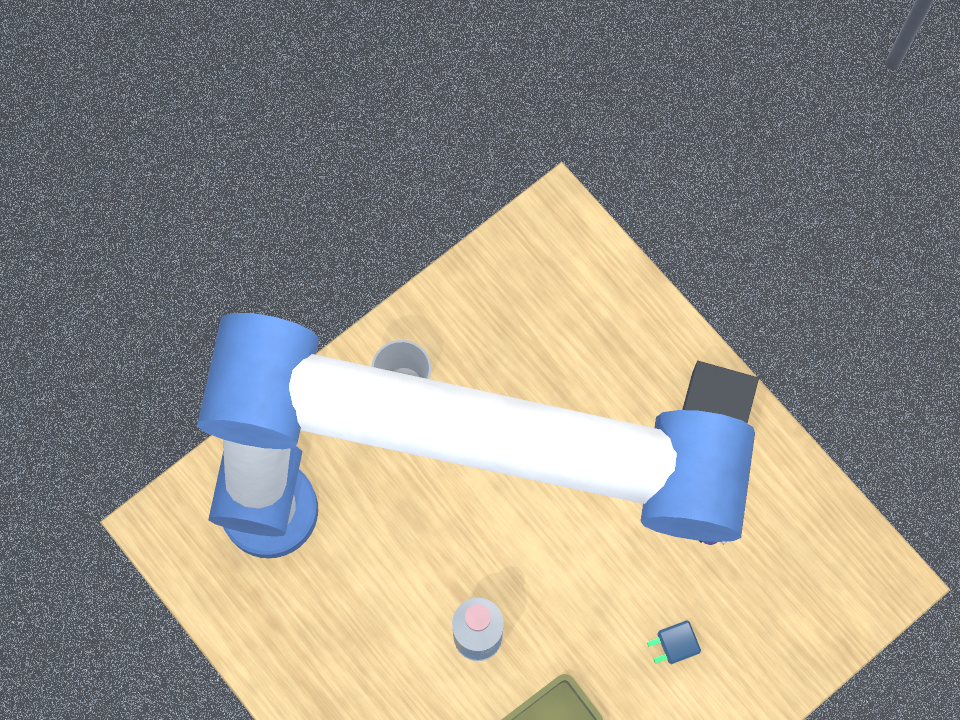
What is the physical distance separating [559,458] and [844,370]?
162.3 centimetres

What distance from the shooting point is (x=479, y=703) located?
7.208 feet

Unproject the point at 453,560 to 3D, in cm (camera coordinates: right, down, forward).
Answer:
(-3.4, 25.5, 224.7)

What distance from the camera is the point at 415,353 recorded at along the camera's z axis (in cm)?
226.0

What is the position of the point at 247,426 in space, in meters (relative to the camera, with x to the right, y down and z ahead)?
(-0.208, 0.059, 1.581)

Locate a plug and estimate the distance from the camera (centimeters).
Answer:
(676, 643), 220.1 centimeters

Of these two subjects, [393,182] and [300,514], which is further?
[393,182]

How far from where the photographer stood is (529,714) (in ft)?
7.186

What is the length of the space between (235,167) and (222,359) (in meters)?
1.691

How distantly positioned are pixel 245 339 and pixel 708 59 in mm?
1899

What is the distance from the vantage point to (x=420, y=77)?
3.287 meters

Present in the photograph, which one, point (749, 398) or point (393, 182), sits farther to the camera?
point (393, 182)

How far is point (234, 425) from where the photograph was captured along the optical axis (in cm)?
158.7

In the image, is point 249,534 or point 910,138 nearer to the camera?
point 249,534

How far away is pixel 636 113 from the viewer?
3267mm

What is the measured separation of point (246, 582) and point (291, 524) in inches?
3.78

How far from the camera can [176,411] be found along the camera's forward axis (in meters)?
3.108

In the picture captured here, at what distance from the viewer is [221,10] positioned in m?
3.325
